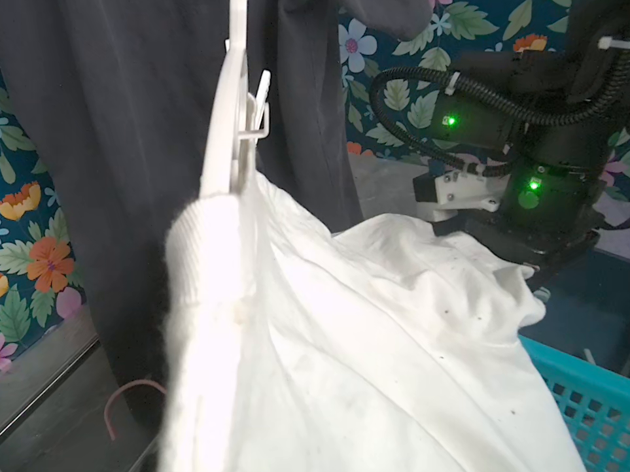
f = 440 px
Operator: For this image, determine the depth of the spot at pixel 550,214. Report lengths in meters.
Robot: Around 0.420 meters.
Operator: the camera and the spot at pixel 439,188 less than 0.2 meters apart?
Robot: No.
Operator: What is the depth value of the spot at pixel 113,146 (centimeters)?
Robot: Around 36.7 centimeters.
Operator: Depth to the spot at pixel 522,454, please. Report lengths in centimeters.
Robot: Around 32.9 centimeters.
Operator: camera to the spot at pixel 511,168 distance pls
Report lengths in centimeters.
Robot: Around 42.8 centimeters.
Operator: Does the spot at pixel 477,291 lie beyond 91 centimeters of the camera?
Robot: No.
